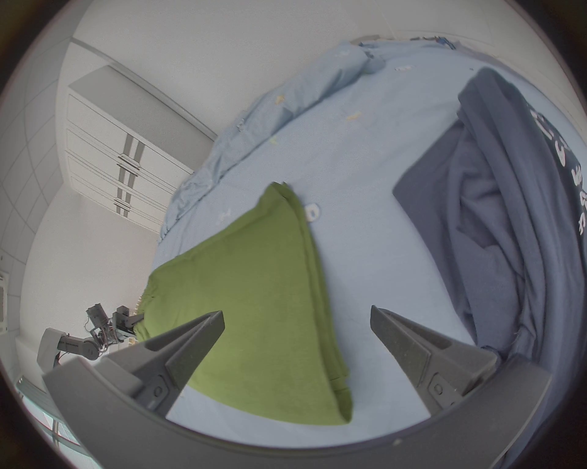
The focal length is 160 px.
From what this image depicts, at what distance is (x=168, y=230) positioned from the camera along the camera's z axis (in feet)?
2.871

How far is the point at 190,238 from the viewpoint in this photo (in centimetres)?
46.7

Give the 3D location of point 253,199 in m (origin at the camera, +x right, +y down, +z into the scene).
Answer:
(-0.073, -0.069, 0.293)

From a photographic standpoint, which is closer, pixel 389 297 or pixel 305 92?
pixel 389 297

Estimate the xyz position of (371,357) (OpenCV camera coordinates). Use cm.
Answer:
(5.8, 9.0, 9.1)

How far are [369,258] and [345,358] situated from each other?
0.278 feet

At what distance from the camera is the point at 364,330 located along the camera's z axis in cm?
10.4

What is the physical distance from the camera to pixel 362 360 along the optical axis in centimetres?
9.4

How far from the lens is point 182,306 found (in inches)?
10.65

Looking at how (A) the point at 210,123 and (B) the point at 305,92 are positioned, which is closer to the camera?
(B) the point at 305,92

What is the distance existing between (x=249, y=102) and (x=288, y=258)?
1.507 meters

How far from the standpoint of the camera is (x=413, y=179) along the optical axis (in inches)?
4.73

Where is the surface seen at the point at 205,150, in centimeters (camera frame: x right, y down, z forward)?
(-80.6, -79.4, 125.6)

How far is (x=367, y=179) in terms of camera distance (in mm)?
158

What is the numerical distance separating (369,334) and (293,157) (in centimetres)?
28.2

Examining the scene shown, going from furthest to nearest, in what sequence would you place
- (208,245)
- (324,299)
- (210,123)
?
(210,123)
(208,245)
(324,299)

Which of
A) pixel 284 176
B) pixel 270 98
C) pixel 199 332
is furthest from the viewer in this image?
pixel 270 98

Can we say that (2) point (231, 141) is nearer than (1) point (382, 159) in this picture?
No

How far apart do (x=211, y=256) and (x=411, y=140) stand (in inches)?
13.97

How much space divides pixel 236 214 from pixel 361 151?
250 mm

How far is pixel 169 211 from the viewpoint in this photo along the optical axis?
32.11 inches

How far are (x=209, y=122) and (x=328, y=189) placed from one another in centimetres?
165.5

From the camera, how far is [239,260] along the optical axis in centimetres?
22.1
